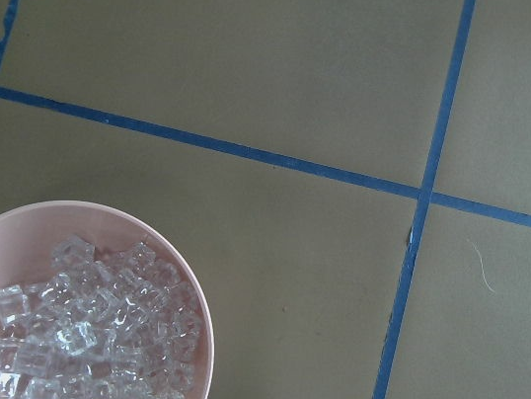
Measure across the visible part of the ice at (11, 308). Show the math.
Physical span ~ 2.7 cm
Edge pixels: (6, 288), (15, 321)
Span in the image = sqrt((15 - 6)**2 + (321 - 288)**2) = 34 px
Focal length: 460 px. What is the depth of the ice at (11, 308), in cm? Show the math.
Depth = focal length * physical span / span in the image = 460 * 2.7 / 34 = 36.5 cm
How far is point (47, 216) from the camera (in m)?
0.320
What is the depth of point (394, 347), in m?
0.395
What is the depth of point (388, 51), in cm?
41.4
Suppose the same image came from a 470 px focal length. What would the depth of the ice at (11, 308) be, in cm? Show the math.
Depth = focal length * physical span / span in the image = 470 * 2.7 / 34 = 37.3 cm
